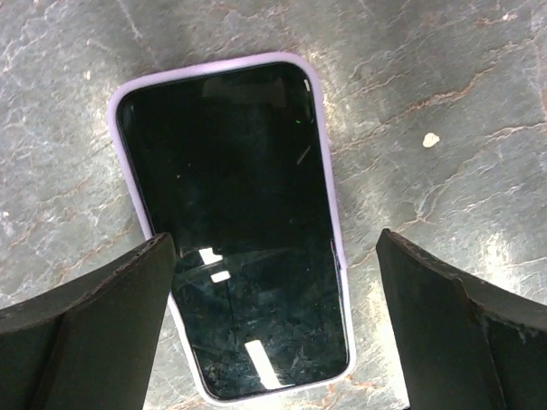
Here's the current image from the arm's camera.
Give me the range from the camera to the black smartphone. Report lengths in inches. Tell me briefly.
Around 5.7 in.
